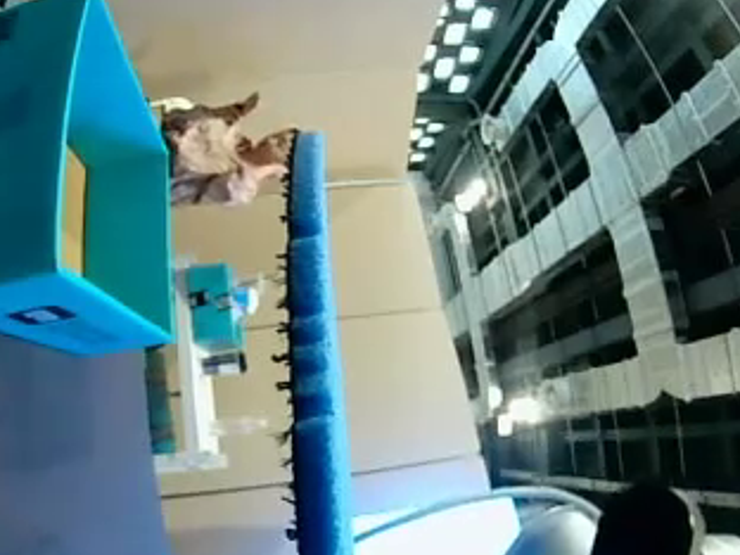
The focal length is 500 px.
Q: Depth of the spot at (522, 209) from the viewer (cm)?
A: ~636.3 centimeters
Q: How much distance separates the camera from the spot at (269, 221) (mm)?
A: ~2724 millimeters
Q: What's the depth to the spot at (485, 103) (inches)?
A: ~265.0 inches
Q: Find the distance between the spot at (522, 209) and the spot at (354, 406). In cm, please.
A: ~481.7 centimeters
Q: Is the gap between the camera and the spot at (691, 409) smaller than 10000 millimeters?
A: yes
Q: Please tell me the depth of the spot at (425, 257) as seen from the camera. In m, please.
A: ~2.751 meters
